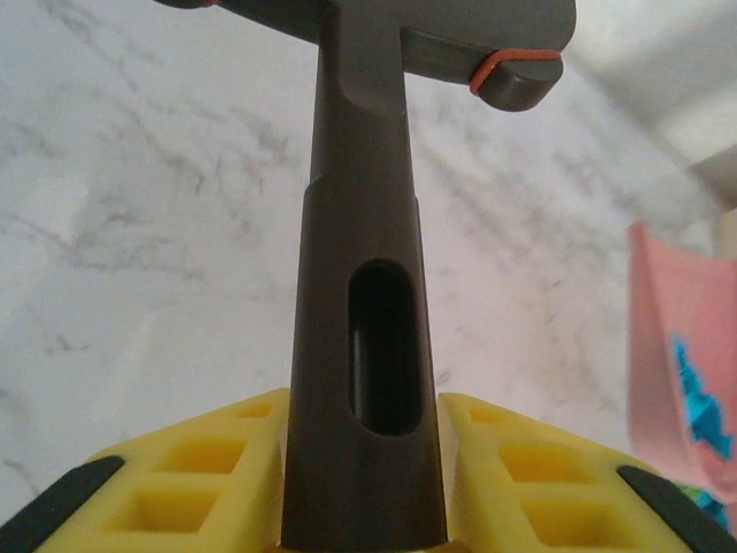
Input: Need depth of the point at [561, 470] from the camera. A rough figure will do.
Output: approx. 0.07 meters
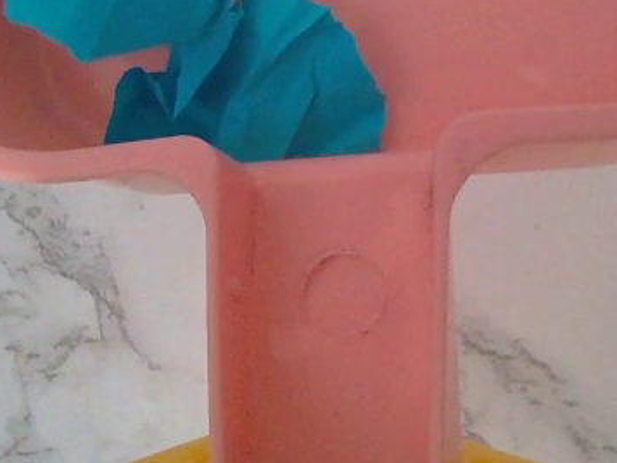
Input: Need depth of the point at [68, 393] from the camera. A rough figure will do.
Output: approx. 0.20 meters
